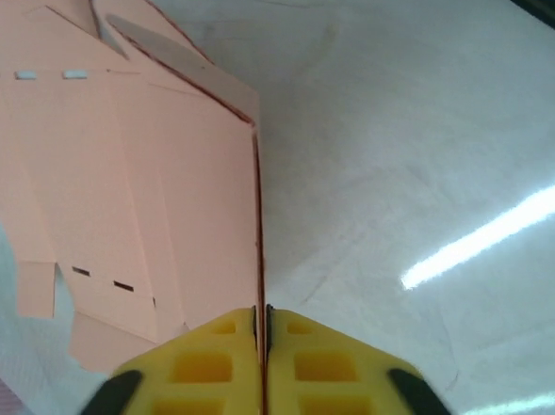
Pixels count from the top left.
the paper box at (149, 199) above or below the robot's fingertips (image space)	above
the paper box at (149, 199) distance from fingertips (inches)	5
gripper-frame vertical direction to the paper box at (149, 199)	down
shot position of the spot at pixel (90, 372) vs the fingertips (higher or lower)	lower
